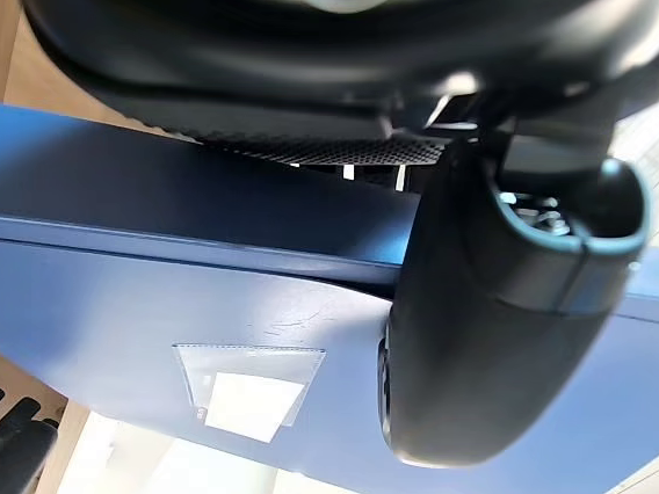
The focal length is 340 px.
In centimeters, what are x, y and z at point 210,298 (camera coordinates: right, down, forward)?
(-3.7, 1.6, 11.0)

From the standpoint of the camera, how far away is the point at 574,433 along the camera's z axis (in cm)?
15.3

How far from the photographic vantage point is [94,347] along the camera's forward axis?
13.6 centimetres

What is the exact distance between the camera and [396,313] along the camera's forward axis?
0.08 metres

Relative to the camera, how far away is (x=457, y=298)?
57 millimetres

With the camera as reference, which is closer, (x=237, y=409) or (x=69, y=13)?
(x=69, y=13)

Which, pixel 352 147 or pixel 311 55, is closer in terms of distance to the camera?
pixel 311 55

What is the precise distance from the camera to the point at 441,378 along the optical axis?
63 mm

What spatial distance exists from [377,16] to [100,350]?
149 mm

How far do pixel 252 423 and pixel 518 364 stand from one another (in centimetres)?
17.0

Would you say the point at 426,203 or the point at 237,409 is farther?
the point at 237,409

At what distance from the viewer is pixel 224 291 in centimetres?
10.6

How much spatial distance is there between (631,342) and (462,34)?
0.382 feet

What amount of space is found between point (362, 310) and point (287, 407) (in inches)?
3.43

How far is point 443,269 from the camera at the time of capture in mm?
59

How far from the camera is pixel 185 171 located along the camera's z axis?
0.10m

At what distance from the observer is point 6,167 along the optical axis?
10.1cm

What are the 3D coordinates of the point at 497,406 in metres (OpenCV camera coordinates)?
(0.032, 0.030, 0.063)

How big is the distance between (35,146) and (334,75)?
3.91 inches

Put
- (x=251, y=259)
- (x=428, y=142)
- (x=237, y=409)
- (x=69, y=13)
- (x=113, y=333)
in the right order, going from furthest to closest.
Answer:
(x=237, y=409) > (x=113, y=333) > (x=251, y=259) > (x=428, y=142) > (x=69, y=13)

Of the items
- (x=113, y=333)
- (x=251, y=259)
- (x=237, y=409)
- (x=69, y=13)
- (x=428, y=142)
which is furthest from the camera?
(x=237, y=409)

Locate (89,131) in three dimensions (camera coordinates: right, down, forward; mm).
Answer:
(-70, -34, 109)

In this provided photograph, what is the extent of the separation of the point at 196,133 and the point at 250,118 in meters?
0.01
